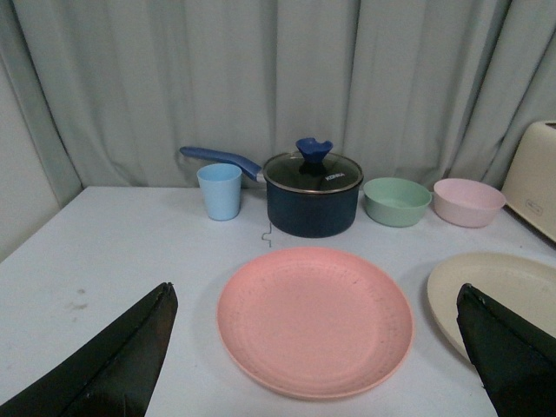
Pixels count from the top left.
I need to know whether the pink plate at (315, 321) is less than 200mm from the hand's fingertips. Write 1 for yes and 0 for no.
0

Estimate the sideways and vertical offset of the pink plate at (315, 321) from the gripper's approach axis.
38mm right, 262mm down

